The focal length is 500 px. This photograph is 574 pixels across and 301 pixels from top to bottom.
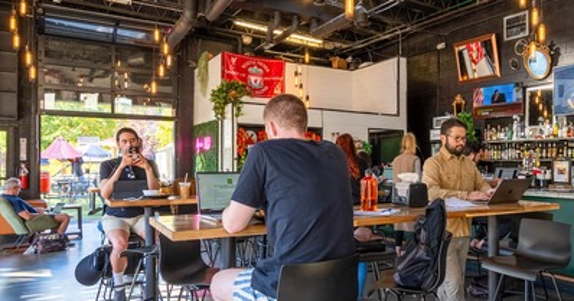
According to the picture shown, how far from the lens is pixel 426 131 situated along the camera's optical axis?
36.4 feet

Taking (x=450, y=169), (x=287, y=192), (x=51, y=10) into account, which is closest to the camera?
(x=287, y=192)

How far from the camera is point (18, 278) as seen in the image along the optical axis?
6765 millimetres

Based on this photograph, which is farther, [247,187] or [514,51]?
[514,51]

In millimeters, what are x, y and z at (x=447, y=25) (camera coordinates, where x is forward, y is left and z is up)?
(10440, -3539, 2744)

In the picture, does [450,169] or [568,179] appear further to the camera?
[568,179]

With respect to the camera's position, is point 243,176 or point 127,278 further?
point 127,278

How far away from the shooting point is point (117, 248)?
16.0 feet

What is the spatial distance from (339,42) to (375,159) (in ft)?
10.4

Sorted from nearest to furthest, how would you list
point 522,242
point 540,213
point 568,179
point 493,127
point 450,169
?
point 522,242
point 450,169
point 540,213
point 568,179
point 493,127

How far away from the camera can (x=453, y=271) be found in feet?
12.3

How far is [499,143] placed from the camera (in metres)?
8.71

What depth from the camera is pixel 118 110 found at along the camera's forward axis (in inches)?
503

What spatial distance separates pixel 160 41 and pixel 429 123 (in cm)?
644

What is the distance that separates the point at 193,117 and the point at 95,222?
3.41m

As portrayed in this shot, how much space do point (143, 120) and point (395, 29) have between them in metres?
6.56

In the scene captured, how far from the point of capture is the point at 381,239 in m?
3.12

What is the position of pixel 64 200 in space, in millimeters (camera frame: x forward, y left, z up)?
(13257, 5259, -1238)

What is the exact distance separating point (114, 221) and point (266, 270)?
10.0ft

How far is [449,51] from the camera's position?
1041 cm

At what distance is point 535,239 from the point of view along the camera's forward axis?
317cm

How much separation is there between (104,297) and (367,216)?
3.49 metres

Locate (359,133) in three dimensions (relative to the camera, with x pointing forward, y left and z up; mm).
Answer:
(10773, -1645, 376)
